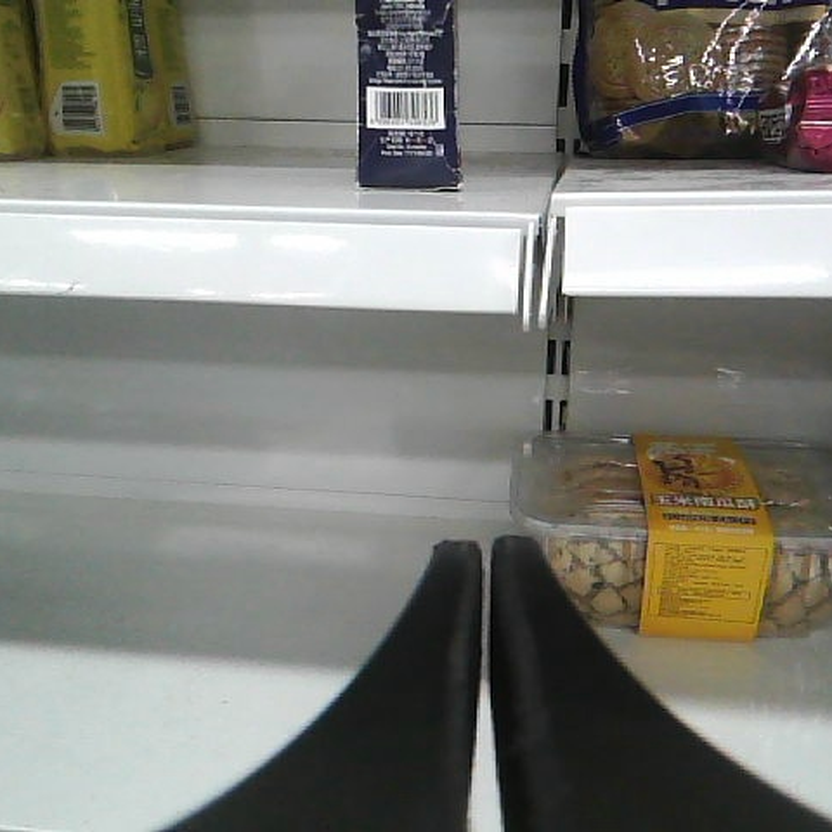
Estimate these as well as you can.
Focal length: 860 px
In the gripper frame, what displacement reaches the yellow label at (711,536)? It's 139 millimetres right, 197 millimetres down and 342 millimetres forward.
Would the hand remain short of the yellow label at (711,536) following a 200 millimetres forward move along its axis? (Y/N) Y
